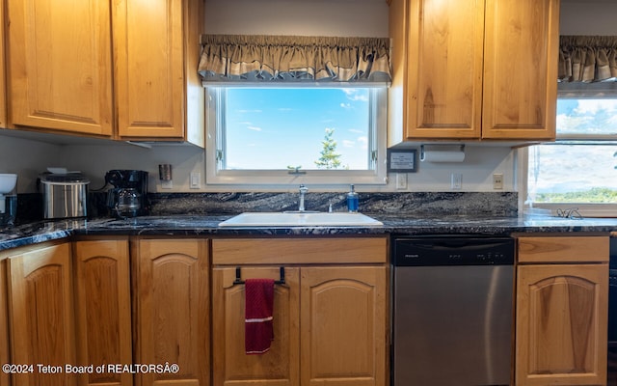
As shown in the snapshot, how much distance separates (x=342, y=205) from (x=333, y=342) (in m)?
0.86

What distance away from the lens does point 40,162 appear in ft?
5.96

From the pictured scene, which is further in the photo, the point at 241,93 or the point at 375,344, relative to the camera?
the point at 241,93

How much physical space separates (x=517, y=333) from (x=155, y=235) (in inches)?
73.4

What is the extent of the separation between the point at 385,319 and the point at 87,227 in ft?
4.98

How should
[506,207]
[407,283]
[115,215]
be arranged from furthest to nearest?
1. [506,207]
2. [115,215]
3. [407,283]

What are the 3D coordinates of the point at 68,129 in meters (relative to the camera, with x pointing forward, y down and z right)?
(1.45, -0.31, -1.19)

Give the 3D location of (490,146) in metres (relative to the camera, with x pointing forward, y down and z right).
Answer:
(2.01, -0.32, 1.25)

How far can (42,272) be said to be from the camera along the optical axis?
49.1 inches

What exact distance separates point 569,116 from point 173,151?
273 centimetres

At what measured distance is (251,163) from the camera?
6.85 ft

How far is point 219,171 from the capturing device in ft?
6.63

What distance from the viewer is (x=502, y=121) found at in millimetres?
1660

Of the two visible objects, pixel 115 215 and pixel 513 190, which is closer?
pixel 115 215

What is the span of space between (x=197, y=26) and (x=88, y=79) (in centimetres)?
70

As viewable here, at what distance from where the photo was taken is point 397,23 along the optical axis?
5.82 feet

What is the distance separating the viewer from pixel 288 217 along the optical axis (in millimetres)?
1865

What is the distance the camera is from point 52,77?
140cm

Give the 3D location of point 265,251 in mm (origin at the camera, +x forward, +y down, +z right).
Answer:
(1427, 284, -209)

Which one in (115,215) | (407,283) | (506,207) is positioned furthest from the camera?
(506,207)

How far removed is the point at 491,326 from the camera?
1453mm

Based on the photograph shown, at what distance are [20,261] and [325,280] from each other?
126 centimetres

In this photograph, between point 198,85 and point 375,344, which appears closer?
point 375,344
